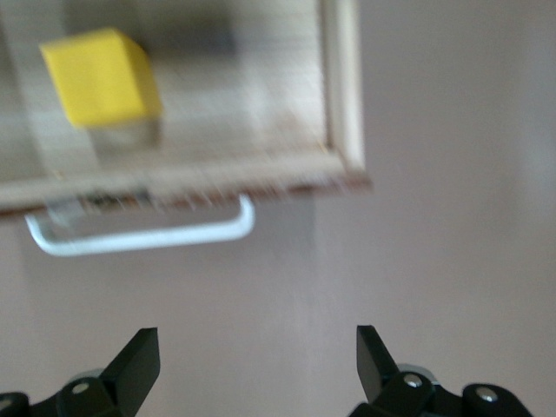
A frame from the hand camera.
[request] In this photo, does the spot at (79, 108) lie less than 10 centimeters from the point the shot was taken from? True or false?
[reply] false
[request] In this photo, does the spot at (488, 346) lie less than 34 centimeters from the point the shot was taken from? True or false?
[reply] false
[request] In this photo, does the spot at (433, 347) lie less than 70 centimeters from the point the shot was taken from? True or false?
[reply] true
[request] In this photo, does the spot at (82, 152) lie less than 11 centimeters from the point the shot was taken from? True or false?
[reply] false
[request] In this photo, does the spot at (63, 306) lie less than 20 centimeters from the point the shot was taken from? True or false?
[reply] false
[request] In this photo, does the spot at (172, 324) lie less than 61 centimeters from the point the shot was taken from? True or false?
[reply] true
